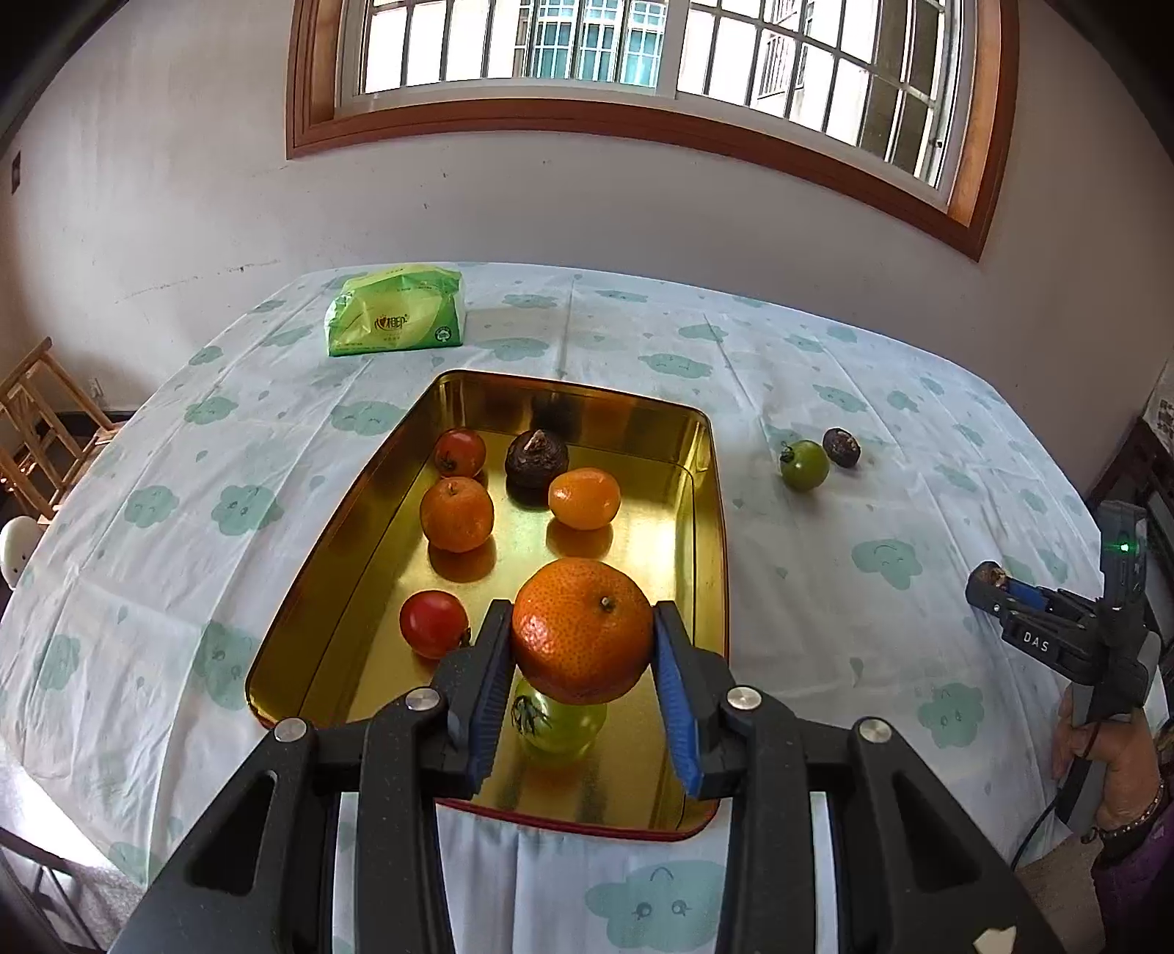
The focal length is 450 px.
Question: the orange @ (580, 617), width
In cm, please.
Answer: 3.3 centimeters

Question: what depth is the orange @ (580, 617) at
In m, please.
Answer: 0.100 meters

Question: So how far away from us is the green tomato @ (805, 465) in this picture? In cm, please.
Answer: 29.1 centimeters

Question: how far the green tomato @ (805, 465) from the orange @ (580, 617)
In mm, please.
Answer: 252 millimeters

